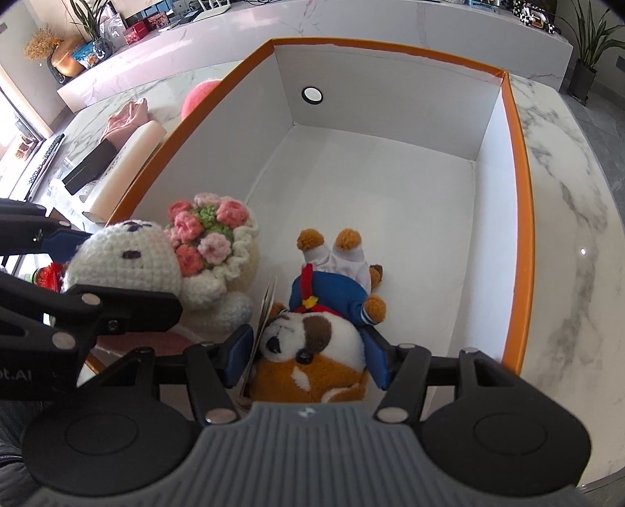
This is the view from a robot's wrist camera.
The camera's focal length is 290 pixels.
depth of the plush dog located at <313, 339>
4.8 in

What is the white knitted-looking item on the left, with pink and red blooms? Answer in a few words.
A crocheted toy with flowers

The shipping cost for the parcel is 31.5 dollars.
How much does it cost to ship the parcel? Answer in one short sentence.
Shipping the parcel costs 31.5 dollars.

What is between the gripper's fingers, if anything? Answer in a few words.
A brown and white plush toy

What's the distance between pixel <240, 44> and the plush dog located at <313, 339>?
62.9 in

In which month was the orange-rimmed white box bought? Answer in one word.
Unknown

